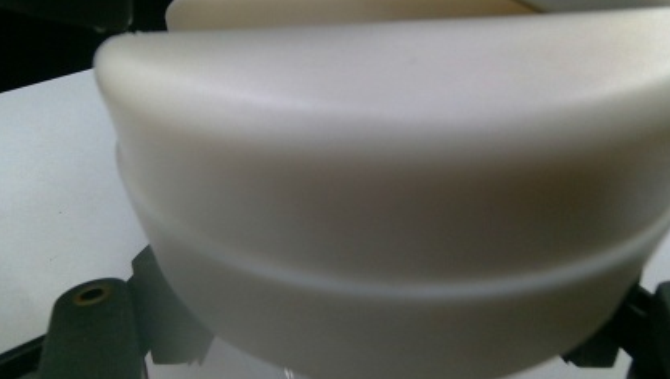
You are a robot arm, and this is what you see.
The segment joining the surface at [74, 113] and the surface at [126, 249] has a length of 19.1 centimetres.
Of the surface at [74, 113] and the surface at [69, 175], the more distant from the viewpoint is the surface at [74, 113].
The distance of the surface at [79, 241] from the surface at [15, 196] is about 6.9 centimetres.
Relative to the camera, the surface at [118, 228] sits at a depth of 18.3 centimetres.
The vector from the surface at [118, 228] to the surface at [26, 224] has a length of 5.1 centimetres.
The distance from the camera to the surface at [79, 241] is 17.5 centimetres.
